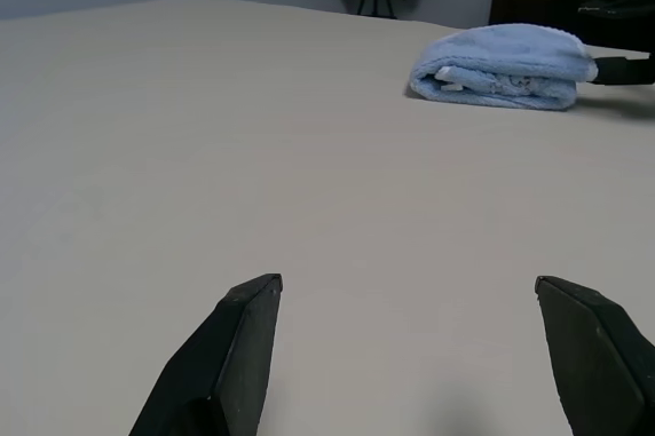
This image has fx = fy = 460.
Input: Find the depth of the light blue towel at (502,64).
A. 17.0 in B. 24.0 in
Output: A. 17.0 in
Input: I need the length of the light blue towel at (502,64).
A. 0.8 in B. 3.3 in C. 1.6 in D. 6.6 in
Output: D. 6.6 in
